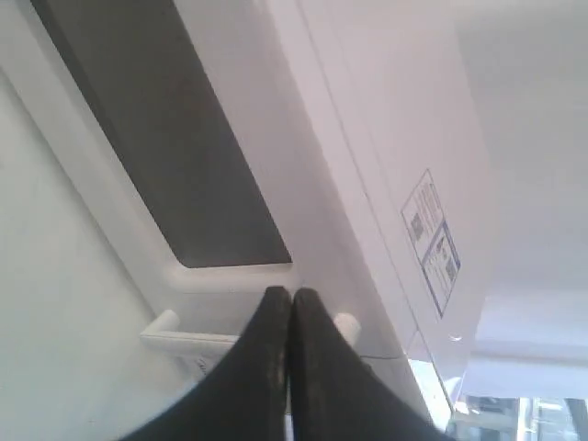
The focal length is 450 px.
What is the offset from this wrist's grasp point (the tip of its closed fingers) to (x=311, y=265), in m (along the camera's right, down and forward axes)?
(0.012, 0.006, 0.152)

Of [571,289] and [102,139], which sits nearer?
[102,139]

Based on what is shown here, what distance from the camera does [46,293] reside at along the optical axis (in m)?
0.36

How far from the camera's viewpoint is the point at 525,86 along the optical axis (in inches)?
21.38

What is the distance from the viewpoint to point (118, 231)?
1.196 feet

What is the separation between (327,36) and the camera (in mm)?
237

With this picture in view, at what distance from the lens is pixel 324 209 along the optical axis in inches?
9.66

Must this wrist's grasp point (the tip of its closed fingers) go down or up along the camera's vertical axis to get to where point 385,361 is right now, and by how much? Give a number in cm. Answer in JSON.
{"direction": "down", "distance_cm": 6.4}

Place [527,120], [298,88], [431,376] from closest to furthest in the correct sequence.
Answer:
[298,88], [431,376], [527,120]

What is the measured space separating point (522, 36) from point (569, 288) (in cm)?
39.5

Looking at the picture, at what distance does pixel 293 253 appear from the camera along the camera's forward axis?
275mm

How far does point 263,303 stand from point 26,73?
31.9 centimetres

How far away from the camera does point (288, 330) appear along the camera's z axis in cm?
9.6

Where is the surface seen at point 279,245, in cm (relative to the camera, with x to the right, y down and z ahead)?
(-0.8, 2.8, 29.4)

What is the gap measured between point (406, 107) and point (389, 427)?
0.29 metres

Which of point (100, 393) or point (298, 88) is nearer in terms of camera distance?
point (298, 88)

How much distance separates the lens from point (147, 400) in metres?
0.41

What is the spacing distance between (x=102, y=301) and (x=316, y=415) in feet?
1.21

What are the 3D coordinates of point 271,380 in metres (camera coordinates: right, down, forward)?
(-0.003, 0.029, 0.075)

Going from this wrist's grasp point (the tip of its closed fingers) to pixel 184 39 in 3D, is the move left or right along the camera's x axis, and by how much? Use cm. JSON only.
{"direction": "left", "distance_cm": 5.9}

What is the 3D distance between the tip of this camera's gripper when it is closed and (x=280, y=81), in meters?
0.13

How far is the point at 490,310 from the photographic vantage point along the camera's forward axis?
788 mm

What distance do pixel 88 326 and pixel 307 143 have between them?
0.27m

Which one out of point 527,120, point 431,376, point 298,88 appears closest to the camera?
point 298,88

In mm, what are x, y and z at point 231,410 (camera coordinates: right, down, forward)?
(-9, 30, 65)

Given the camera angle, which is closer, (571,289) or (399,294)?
(399,294)

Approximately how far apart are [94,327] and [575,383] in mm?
771
